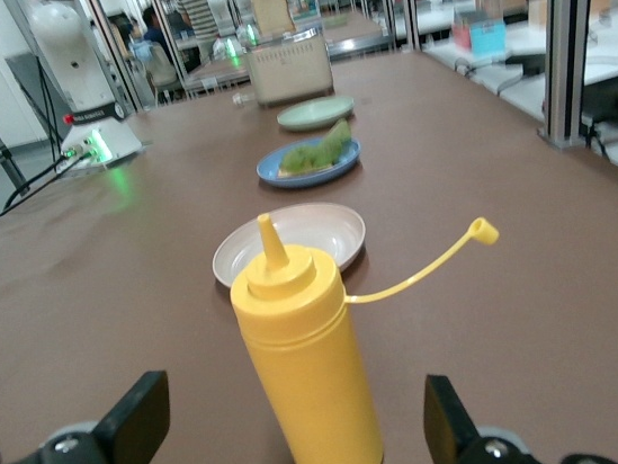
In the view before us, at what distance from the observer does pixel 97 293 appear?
0.606m

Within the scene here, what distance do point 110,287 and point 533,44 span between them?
141.3 centimetres

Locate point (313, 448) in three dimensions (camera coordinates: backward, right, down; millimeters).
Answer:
(-269, 3, 133)

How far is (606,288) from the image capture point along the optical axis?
1.281ft

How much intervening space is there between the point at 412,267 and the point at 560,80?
397 millimetres

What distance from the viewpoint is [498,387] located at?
1.090 feet

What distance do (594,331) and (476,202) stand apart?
25.8 centimetres

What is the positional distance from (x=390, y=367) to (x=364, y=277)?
0.136 m

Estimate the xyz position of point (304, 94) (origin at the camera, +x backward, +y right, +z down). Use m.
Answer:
(-1.340, -0.013, -0.426)

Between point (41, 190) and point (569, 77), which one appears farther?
point (41, 190)

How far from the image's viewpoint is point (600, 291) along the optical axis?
1.278ft

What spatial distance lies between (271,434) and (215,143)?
903 mm

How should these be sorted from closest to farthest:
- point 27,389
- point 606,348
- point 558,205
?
point 606,348
point 27,389
point 558,205

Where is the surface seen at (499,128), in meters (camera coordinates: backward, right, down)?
(-0.782, 0.351, -0.190)

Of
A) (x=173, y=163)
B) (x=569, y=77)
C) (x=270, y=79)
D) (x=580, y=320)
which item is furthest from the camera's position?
(x=270, y=79)

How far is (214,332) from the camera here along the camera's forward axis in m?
0.473

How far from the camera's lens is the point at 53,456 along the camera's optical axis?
4.12 inches

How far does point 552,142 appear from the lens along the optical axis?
2.219 feet

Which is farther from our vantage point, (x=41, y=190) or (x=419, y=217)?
(x=41, y=190)

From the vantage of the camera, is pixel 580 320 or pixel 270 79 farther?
pixel 270 79

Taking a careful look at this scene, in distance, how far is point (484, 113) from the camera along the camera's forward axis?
87.2cm

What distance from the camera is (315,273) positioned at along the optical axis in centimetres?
23.0

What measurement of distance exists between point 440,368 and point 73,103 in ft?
3.740
